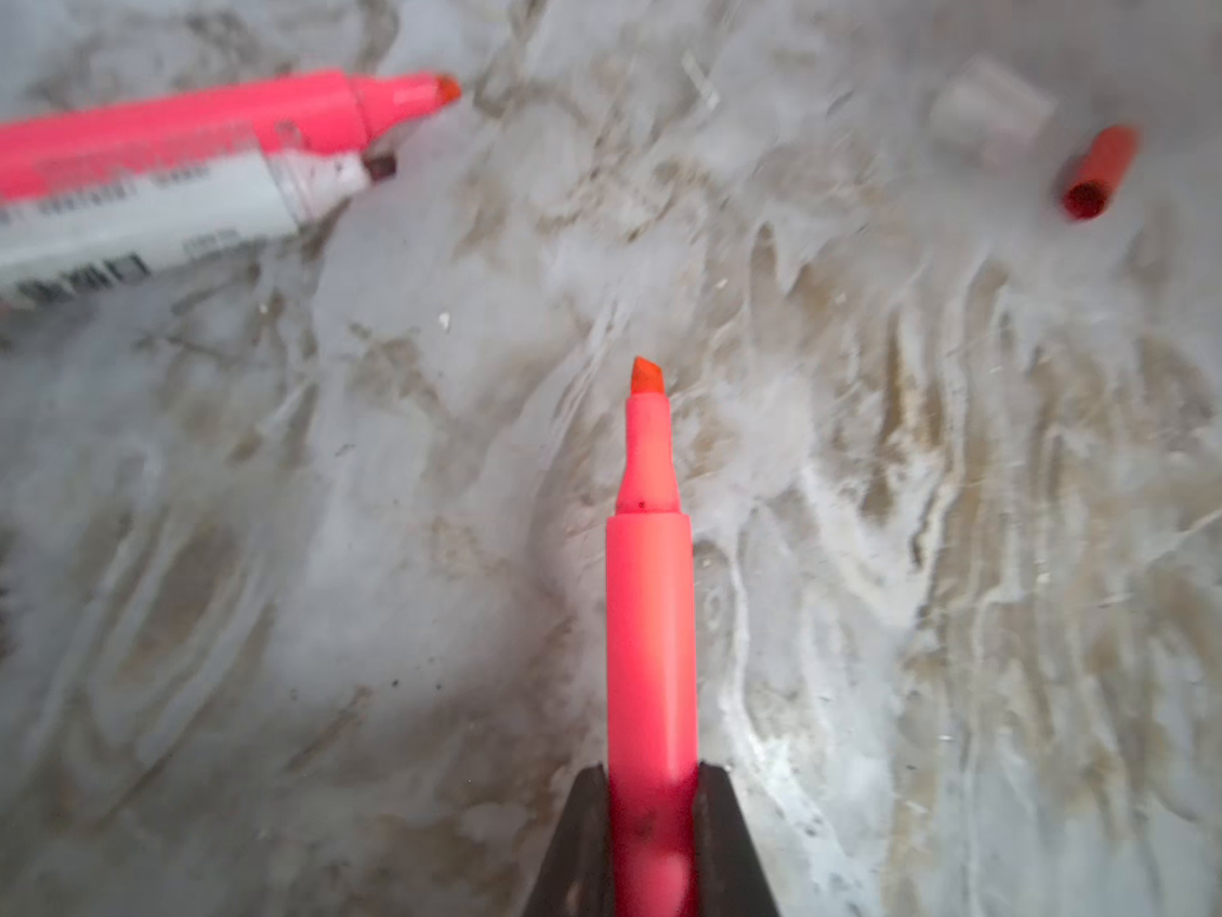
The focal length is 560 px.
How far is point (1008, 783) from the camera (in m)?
0.157
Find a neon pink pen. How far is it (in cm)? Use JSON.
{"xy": [650, 586], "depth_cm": 9.0}
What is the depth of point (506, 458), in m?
0.130
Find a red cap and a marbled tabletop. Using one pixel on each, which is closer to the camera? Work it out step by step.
Red cap: at (1098, 174), depth: about 21.0 cm
Marbled tabletop: at (991, 569), depth: about 17.0 cm
Depths: 17.0 < 21.0
Answer: marbled tabletop
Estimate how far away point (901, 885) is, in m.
0.140
